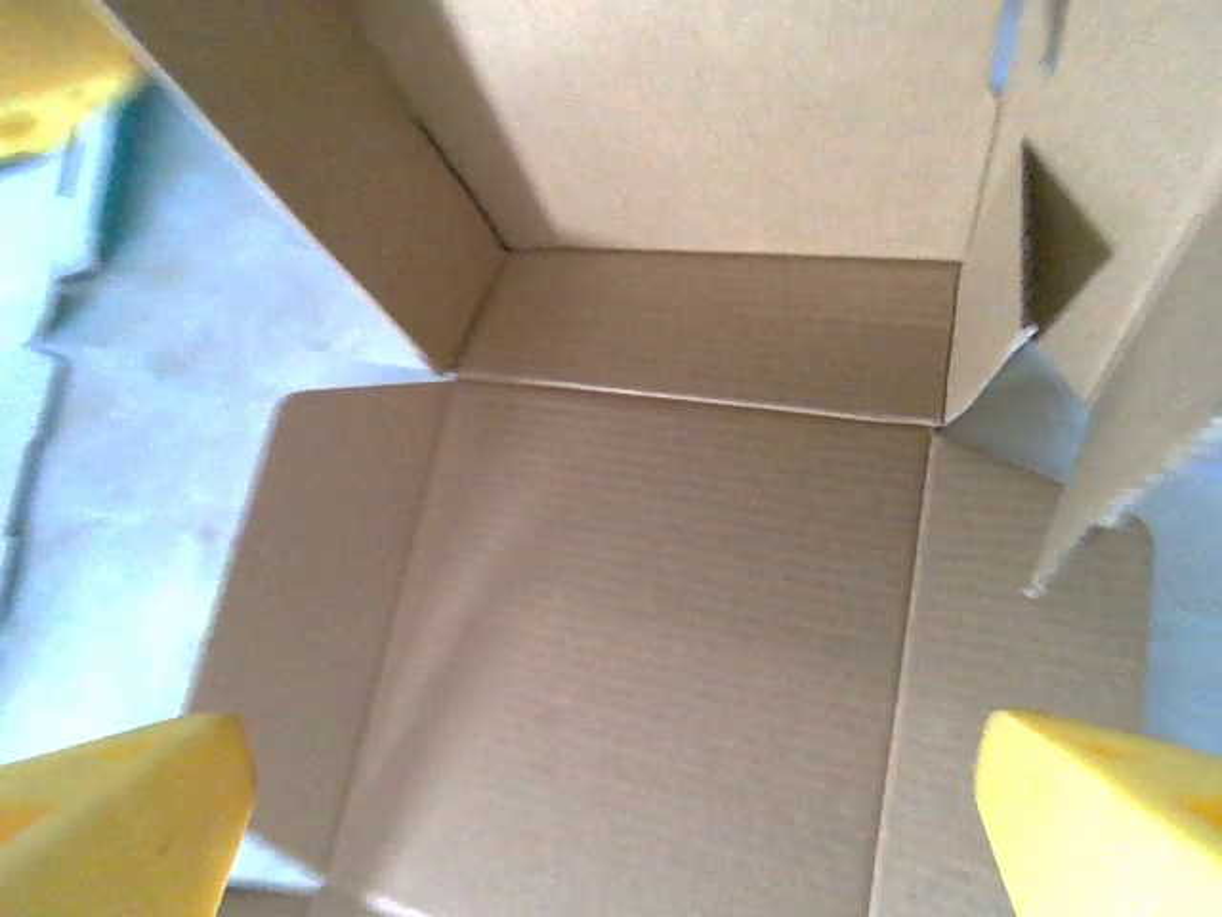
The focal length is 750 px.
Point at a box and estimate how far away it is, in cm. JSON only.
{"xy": [638, 616], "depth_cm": 20.3}
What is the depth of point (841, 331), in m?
0.207
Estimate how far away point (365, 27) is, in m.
0.180
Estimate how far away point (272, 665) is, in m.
0.234
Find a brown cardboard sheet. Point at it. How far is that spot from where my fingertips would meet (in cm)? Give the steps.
Where the fingertips would meet: at (616, 750), depth ≈ 9.3 cm
Brown cardboard sheet: at (829, 335), depth ≈ 20.8 cm
Forward = object depth − fingertip depth = 20.8 − 9.3 = 11.5 cm
Right of the fingertips ≈ 6.0 cm
Down from the fingertips ≈ -7.2 cm
Total distance = √(forward² + right² + down²) = √(11.5² + 6.0² + (-7.2)²) = 14.8 cm
